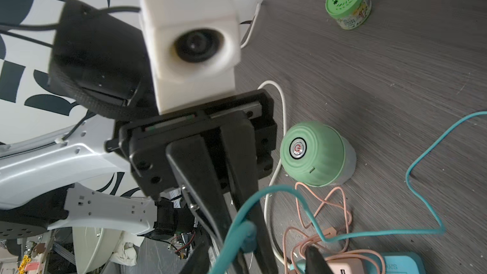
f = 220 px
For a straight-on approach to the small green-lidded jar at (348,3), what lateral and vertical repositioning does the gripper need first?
right: 0.137 m and up: 0.108 m
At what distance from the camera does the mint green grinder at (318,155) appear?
about 0.279 m
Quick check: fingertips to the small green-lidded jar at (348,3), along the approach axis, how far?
about 0.357 m
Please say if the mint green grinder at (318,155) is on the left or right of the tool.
right
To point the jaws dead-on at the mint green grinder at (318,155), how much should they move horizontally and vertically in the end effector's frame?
right: 0.067 m and down: 0.062 m
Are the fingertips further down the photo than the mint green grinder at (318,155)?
yes
